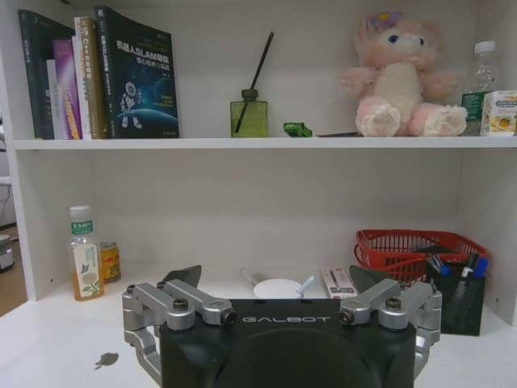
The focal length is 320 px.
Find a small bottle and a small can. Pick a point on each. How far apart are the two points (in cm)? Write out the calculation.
Small bottle: pixel (86, 279), depth ≈ 67.8 cm
Small can: pixel (110, 255), depth ≈ 76.1 cm
Offset in the image plane ≈ 3.9 cm
Depth offset = 76.1 - 67.8 = 8.3 cm
Total distance = √(offset in the image plane² + depth offset²) = √(3.9² + 8.3²) = 9.2 cm
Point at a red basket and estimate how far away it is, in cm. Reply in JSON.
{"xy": [396, 260], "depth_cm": 64.6}
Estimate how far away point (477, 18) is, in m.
0.706
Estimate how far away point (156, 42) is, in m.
0.740
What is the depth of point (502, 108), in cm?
55.8
